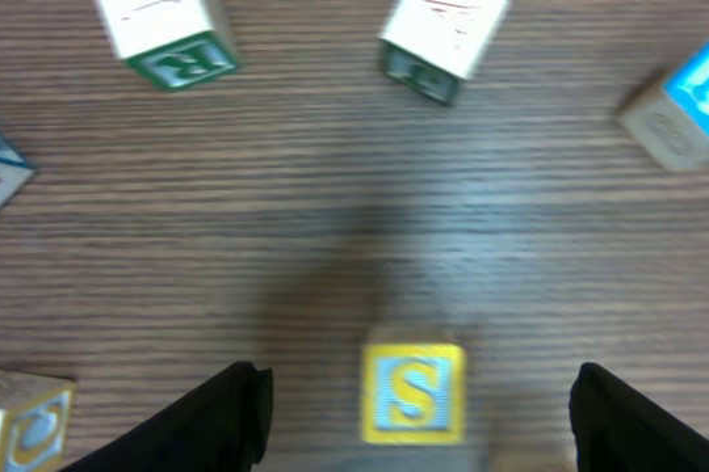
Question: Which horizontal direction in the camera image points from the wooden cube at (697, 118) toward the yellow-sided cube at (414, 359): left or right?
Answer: left

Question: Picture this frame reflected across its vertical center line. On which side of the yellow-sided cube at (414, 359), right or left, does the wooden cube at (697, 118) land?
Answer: left

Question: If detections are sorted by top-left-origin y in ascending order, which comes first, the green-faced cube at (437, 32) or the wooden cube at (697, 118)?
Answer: the green-faced cube

